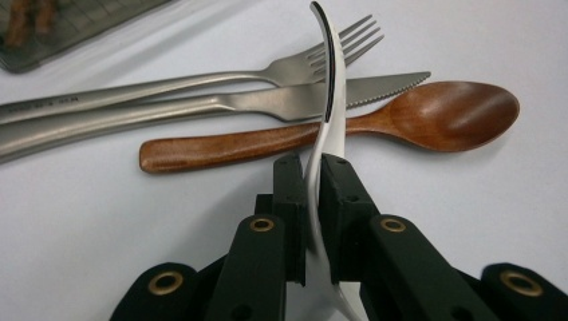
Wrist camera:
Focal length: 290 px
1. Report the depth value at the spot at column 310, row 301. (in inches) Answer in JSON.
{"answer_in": 3.7}
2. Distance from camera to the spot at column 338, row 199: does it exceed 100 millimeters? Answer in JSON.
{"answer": false}
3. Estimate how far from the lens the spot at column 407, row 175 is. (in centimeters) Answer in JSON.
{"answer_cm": 14.0}
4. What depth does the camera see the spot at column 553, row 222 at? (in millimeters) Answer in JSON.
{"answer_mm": 137}
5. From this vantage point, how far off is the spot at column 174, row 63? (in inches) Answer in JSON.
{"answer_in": 6.2}
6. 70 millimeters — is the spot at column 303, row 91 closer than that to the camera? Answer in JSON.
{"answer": false}
